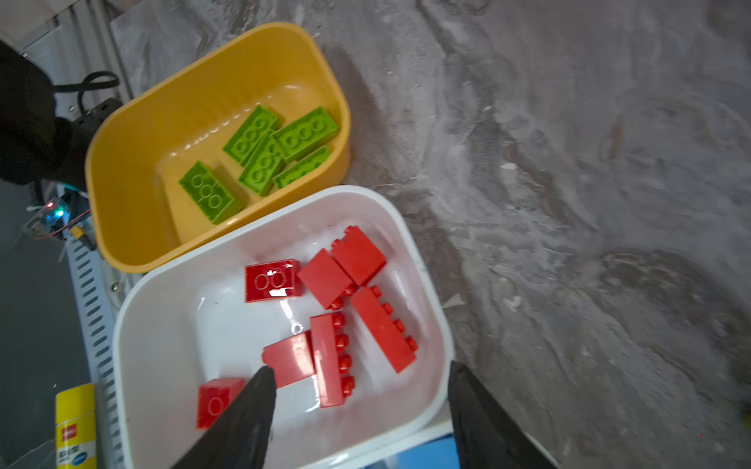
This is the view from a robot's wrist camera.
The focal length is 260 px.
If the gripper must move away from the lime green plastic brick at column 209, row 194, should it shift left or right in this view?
Right.
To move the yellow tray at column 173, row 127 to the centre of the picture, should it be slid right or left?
Right.
